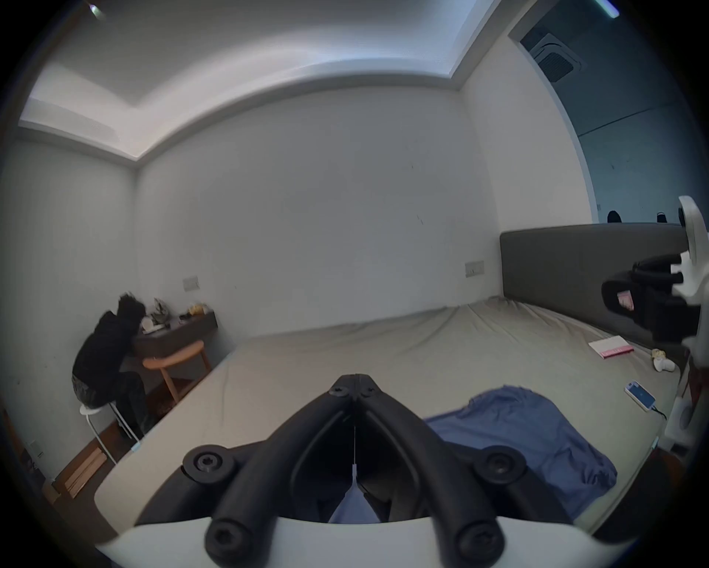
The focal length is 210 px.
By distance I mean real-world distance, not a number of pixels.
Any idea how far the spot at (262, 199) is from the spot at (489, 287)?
1.80 metres
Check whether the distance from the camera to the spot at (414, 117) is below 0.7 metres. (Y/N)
N
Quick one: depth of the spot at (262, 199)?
1.29 metres
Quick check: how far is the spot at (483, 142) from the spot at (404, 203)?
0.92 metres
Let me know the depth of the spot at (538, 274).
0.99 metres
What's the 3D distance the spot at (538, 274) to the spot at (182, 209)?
2.62 metres
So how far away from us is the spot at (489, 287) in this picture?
1.43 metres
